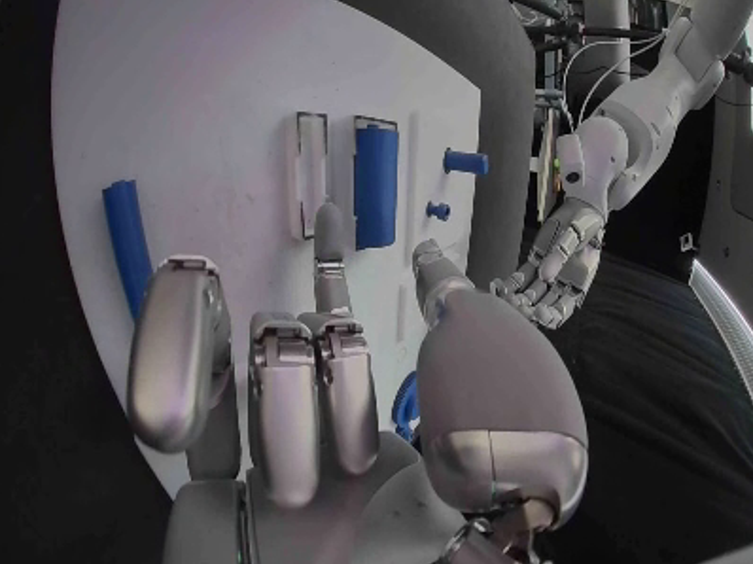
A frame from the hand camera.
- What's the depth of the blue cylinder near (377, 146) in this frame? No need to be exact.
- 5 inches
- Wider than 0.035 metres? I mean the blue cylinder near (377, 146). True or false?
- false
